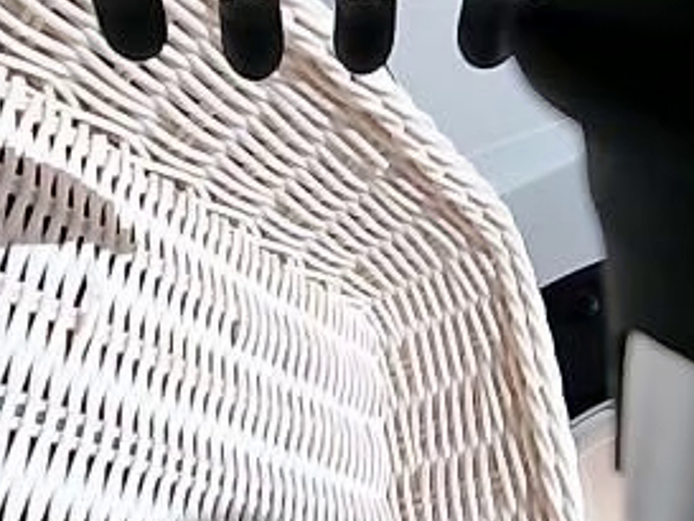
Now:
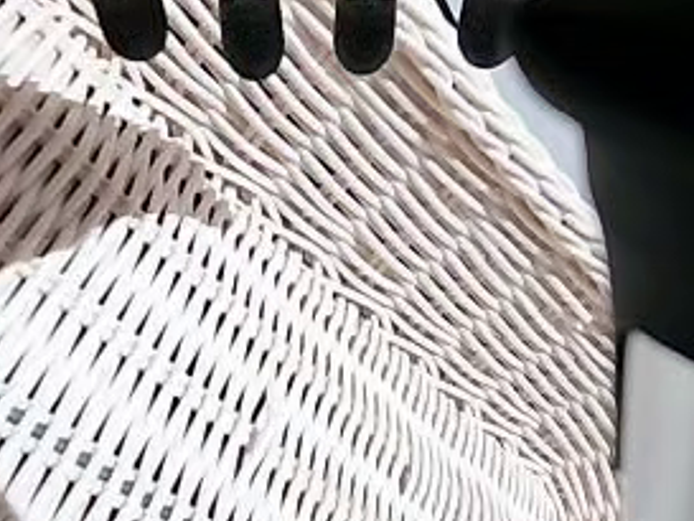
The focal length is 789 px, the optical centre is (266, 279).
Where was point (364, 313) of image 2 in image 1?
[179, 186]
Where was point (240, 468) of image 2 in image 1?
[70, 350]
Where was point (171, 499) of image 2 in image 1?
[2, 389]
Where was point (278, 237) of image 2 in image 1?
[78, 119]
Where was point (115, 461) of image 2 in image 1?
out of view
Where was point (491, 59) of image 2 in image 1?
on the gripper
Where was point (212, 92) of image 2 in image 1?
out of view
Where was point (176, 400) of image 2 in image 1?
out of view
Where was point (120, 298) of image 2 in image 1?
out of view
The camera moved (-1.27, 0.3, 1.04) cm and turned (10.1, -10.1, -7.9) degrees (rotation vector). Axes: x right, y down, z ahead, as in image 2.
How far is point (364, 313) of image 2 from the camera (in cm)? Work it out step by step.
In image 1: (179, 186)
Lens distortion: small
With the camera's turn undone = (179, 186) rotated by (-10.1, 10.1, 7.9) degrees = (322, 324)
Shift in x = 322 − 364 = -42 px
Pixels from centre = 322 − 266 = 56 px
Depth = (focal length × move right − pixels from centre × move ahead) / shift = (789 × (-1.27) − 56 × 1.04) / (-42) = (-1002.03 − 58.24) / (-42) = -1060.27 / (-42) = 25.2 cm
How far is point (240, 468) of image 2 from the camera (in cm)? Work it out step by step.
In image 1: (70, 350)
Lens distortion: small
With the camera's turn undone = (70, 350) rotated by (-10.1, 10.1, 7.9) degrees = (192, 471)
Shift in x = 192 − 240 = -48 px
Pixels from centre = 192 − 266 = -74 px
Depth = (focal length × move right − pixels from centre × move ahead) / shift = (789 × (-1.27) − (-74) × 1.04) / (-48) = (-1002.03 − (-76.96)) / (-48) = -925.07 / (-48) = 19.3 cm
